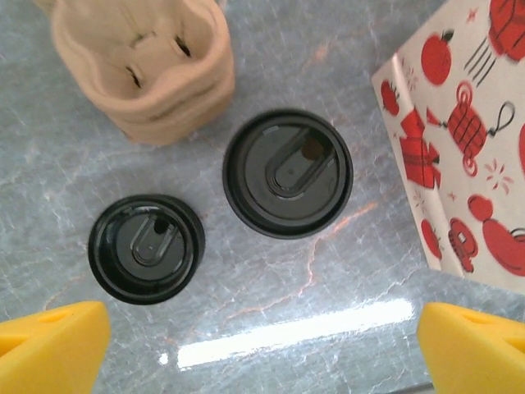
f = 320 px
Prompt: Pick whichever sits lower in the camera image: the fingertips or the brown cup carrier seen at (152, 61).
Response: the fingertips

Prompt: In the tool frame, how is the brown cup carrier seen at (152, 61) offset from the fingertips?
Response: 8.7 cm to the left / 5.8 cm up / 20.0 cm forward

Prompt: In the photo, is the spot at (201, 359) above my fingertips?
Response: no

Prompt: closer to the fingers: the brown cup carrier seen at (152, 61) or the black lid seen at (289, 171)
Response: the black lid

